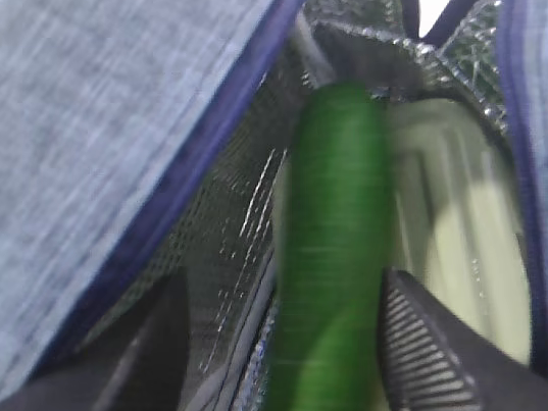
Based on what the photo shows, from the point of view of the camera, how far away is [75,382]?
0.074m

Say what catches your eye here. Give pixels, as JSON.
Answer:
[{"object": "lunch box", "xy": [467, 249]}, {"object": "dark green cucumber", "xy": [330, 279]}]

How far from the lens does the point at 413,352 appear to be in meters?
0.093

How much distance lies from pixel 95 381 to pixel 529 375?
6.5 centimetres

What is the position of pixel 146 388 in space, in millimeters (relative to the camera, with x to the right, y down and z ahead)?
(-22, 32, 89)

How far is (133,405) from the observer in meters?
0.081

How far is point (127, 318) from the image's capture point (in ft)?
0.307

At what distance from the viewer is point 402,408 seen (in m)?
0.101

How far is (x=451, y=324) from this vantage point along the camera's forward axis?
0.091 metres

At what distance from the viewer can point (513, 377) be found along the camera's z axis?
75 millimetres

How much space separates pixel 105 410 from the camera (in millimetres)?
69

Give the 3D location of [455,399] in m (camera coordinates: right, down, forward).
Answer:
(0.027, 0.028, 0.074)
